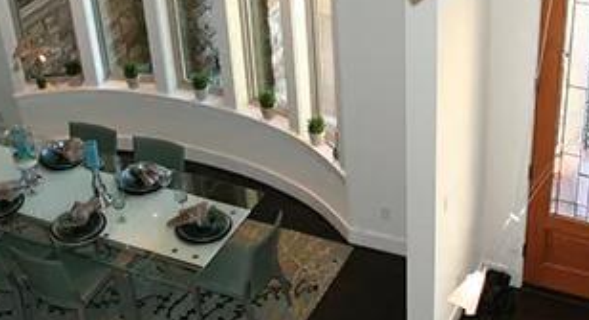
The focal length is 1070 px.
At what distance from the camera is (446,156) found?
22.1 ft

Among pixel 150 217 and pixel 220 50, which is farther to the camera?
pixel 220 50

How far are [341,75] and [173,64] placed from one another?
7.27 ft

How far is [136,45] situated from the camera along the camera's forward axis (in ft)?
32.8

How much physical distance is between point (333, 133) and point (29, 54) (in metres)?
2.67

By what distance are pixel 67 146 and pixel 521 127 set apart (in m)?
3.50

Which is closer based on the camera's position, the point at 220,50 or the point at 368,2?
the point at 368,2

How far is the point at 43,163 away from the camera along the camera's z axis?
8.43 metres

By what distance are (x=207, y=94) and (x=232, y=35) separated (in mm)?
832

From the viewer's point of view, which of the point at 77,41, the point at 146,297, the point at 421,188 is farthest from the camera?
the point at 77,41

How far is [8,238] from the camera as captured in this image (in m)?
8.00

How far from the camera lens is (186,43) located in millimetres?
9694

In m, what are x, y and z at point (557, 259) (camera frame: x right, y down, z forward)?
(1.98, 0.75, 7.96)

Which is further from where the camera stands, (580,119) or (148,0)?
(148,0)

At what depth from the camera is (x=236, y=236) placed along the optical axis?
8.93 m

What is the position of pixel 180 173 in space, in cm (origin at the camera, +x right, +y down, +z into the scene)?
(-87, 10, 827)

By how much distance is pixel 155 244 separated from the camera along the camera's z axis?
7.50 m

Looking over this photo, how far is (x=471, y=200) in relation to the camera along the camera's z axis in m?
7.60

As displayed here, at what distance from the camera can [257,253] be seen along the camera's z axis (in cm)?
737

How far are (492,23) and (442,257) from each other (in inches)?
63.3

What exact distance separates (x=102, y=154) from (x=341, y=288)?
2.30 meters

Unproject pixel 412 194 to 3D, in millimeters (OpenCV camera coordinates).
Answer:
(751, 220, 6782)

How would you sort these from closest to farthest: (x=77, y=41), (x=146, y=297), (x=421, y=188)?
(x=421, y=188)
(x=146, y=297)
(x=77, y=41)
